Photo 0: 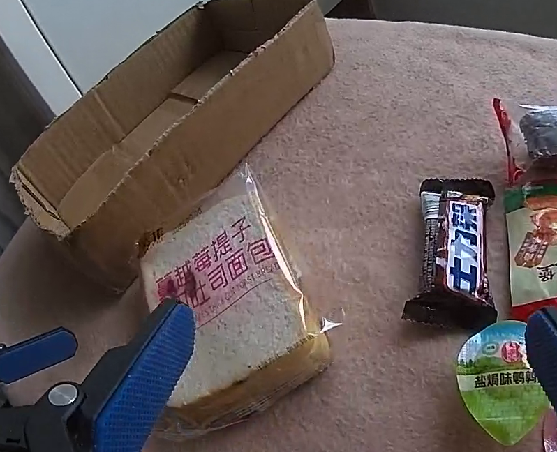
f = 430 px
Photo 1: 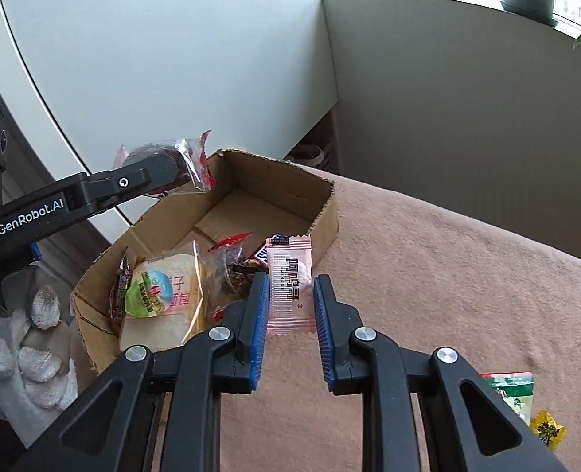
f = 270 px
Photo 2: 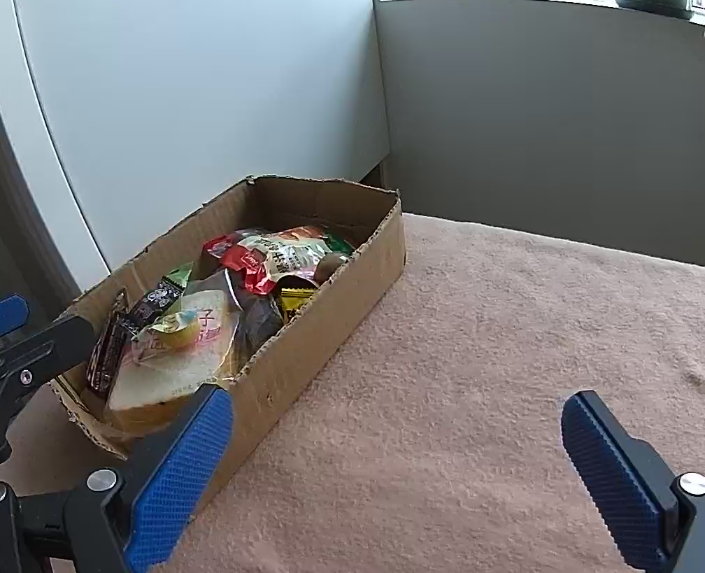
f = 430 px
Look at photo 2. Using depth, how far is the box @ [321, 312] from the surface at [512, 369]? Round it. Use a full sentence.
The vector from the box @ [321, 312] to the surface at [512, 369] has a length of 12 cm.
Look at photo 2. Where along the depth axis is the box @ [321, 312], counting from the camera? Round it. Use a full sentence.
Relative to the camera, the box @ [321, 312] sits at a depth of 25 cm.
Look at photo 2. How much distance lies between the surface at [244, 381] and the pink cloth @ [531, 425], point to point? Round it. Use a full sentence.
A straight line from the surface at [244, 381] to the pink cloth @ [531, 425] would be 16 cm long.
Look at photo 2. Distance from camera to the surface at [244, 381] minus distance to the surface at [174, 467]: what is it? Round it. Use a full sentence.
The difference in camera distance, the surface at [244, 381] minus the surface at [174, 467], is 12 cm.
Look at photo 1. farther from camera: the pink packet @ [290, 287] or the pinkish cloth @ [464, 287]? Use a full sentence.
Comparing the pinkish cloth @ [464, 287] and the pink packet @ [290, 287], the more distant object is the pinkish cloth.
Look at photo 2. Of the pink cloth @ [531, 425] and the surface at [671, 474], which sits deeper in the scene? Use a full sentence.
For the pink cloth @ [531, 425] versus the surface at [671, 474], the deeper object is the pink cloth @ [531, 425].
